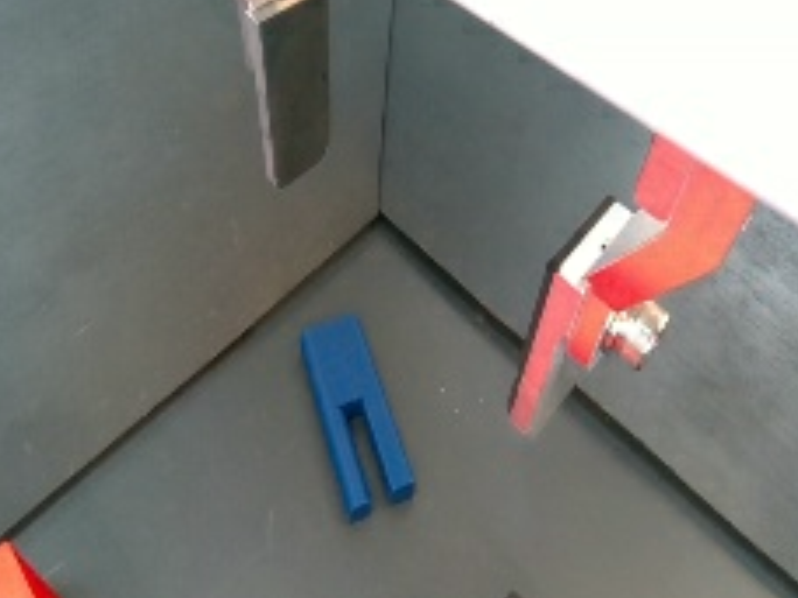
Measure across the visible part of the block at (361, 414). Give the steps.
Actual size ≈ 3.6 cm
Edges: (324, 425), (385, 408)
Size in the image = √((385 − 324)² + (425 − 408)²) = 63 px
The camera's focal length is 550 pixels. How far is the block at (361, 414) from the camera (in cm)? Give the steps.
Distance from the camera = focal length × actual size / size in the image = 550 × 3.6 / 63 = 31.4 cm
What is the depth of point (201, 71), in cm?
33.6
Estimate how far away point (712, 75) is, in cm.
6.2
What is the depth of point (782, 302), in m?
0.29
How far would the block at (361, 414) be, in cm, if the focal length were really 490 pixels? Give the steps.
Distance from the camera = focal length × actual size / size in the image = 490 × 3.6 / 63 = 28.0 cm
